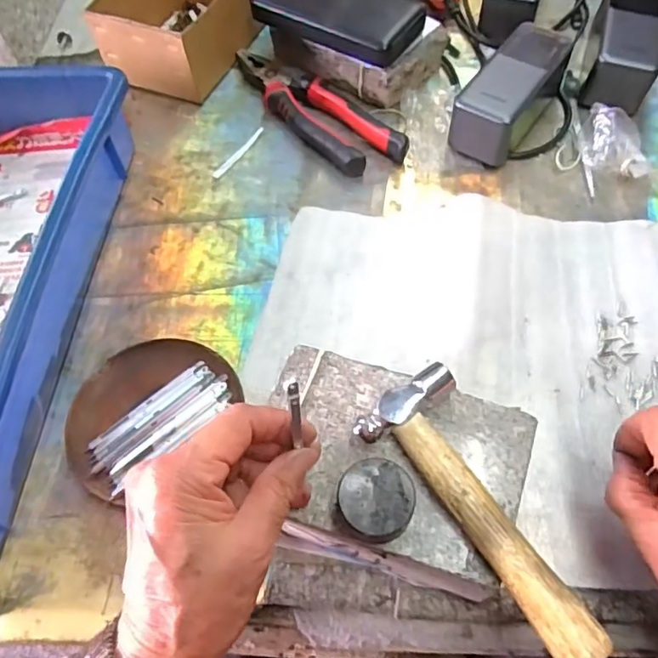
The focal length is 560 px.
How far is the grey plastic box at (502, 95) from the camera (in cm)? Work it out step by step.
Opposite edges: (551, 29), (461, 154)
Physical size across the view ≈ 13.7 cm
Size in pixels = √((551 - 461)² + (154 - 29)²) = 154 px
Depth = focal length · physical size / size in pixels = 560 · 13.7 / 154 = 49.8 cm
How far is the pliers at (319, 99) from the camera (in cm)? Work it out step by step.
Opposite edges: (236, 57), (403, 163)
Physical size across the view ≈ 18.6 cm
Size in pixels = √((403 - 236)² + (163 - 57)²) = 198 px
Depth = focal length · physical size / size in pixels = 560 · 18.6 / 198 = 52.6 cm
